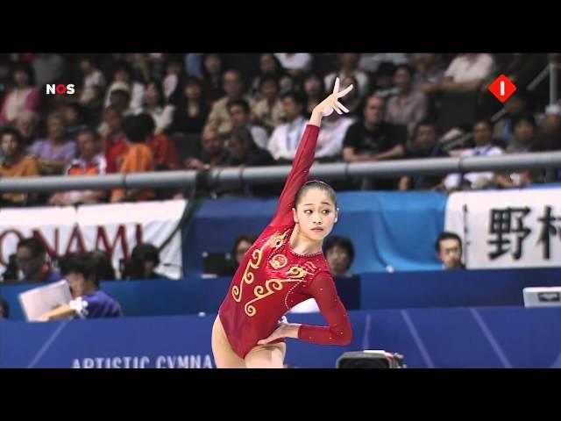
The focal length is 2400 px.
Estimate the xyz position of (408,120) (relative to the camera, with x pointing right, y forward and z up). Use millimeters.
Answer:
(1064, 19875, 745)

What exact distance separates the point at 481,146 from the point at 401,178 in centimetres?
72

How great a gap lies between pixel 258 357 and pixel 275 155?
8045 millimetres

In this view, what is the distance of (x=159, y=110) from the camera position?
70.4 feet

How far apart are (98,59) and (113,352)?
6522mm

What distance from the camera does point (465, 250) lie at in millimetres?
17328

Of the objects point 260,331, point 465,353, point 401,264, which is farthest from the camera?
point 401,264

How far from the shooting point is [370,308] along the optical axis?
52.7ft

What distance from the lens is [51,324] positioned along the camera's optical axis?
1598 cm

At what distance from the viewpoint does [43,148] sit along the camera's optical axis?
67.4 feet

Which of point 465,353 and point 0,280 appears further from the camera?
point 0,280

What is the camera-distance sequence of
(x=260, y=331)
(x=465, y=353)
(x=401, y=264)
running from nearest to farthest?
(x=260, y=331) → (x=465, y=353) → (x=401, y=264)

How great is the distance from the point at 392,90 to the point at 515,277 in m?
4.85

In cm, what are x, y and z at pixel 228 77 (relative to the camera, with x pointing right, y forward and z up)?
(-48, 2184, 121)

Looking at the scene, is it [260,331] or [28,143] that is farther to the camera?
[28,143]

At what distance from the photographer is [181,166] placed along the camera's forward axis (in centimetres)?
1986

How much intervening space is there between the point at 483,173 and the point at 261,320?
7.17 metres

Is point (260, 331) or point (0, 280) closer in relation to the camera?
point (260, 331)

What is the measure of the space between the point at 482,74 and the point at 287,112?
1.69 metres

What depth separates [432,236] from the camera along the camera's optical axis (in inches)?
704

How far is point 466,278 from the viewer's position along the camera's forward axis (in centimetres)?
1578

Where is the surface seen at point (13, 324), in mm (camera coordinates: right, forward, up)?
(-1795, 16125, -763)

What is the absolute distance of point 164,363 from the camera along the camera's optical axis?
1580 centimetres
